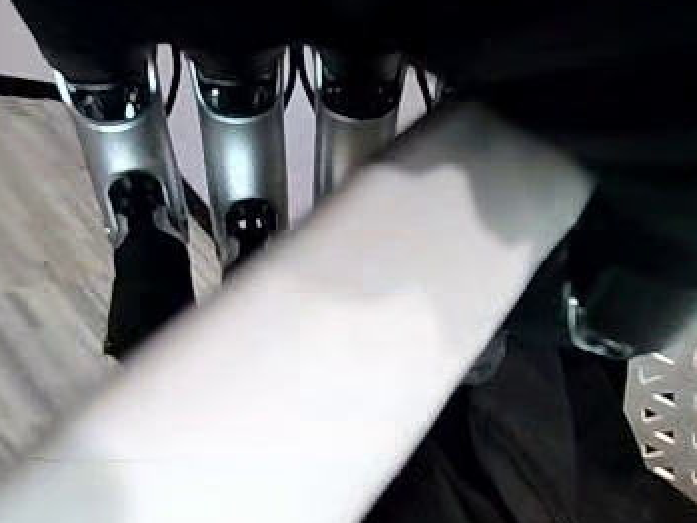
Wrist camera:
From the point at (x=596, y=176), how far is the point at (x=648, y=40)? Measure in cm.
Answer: 2.3 centimetres
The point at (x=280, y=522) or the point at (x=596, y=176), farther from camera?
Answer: the point at (x=596, y=176)
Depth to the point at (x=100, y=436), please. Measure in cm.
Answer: 6.0 centimetres
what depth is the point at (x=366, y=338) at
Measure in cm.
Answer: 7.1 centimetres
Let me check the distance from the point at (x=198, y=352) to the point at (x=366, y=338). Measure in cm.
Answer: 1.9 centimetres
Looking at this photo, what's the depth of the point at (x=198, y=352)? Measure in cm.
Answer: 6.6 centimetres
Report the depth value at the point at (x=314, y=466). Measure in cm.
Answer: 6.5 centimetres
